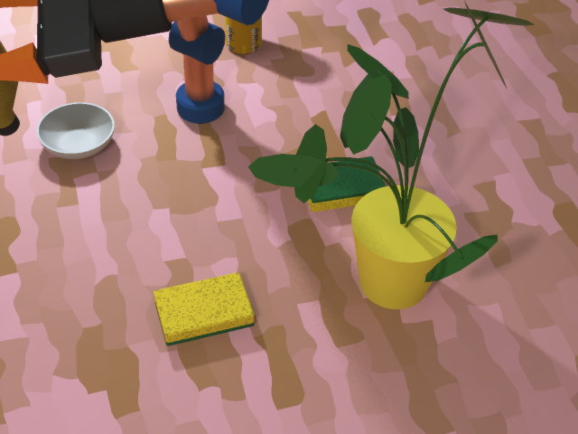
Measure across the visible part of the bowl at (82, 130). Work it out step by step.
Physical span ≈ 11.1 cm
Edge pixels: (37, 130), (113, 130)
Span in pixels = 113 - 37 = 76 px
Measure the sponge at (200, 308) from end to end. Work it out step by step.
Physical span ≈ 11.4 cm
Edge pixels: (159, 318), (247, 298)
Span in pixels = sqrt((247 - 159)^2 + (318 - 298)^2) = 90 px
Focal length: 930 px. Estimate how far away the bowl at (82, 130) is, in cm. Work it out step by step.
Depth = focal length * physical span / span in pixels = 930 * 11.1 / 76 = 135.8 cm
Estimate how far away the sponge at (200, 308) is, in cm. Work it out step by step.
Depth = focal length * physical span / span in pixels = 930 * 11.4 / 90 = 117.8 cm
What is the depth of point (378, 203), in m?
1.18
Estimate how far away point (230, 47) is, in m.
1.56
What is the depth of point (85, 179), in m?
1.36
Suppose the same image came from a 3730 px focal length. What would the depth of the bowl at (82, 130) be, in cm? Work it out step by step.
Depth = focal length * physical span / span in pixels = 3730 * 11.1 / 76 = 544.8 cm
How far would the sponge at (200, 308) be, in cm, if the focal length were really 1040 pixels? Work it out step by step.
Depth = focal length * physical span / span in pixels = 1040 * 11.4 / 90 = 131.7 cm
